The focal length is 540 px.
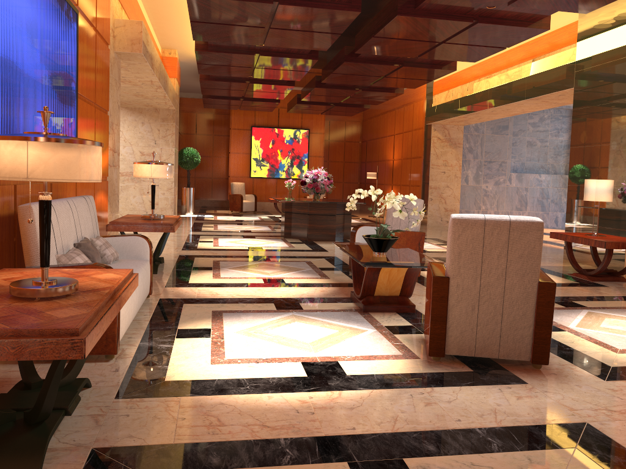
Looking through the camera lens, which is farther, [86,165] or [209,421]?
[209,421]

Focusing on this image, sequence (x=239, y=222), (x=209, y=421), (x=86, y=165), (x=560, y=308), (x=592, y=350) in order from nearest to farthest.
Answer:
(x=86, y=165)
(x=209, y=421)
(x=592, y=350)
(x=560, y=308)
(x=239, y=222)

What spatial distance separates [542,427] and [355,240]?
416cm

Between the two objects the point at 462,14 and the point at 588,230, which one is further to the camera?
the point at 588,230

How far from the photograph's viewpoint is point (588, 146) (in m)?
8.21

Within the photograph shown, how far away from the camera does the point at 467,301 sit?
11.1 feet

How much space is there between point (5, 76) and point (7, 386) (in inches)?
70.2

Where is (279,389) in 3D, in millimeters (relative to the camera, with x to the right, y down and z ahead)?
(-183, 958, 2928)

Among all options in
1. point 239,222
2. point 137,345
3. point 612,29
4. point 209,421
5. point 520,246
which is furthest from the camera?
point 239,222

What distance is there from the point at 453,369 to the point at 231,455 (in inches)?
64.9

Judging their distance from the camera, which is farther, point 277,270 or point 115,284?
point 277,270

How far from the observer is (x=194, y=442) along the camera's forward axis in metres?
2.32

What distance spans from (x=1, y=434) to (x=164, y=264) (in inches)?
188

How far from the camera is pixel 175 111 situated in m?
13.3

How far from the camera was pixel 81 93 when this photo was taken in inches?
207

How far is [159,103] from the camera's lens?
1220 centimetres

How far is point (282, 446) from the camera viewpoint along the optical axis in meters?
2.31

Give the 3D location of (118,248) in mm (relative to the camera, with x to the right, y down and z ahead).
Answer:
(-1738, 322, 4835)

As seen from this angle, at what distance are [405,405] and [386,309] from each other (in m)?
1.99

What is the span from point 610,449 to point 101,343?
273cm

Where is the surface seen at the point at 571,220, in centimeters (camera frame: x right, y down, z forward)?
(409, 12, 855)

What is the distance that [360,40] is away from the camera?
28.5ft

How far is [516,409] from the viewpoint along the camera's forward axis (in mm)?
2780
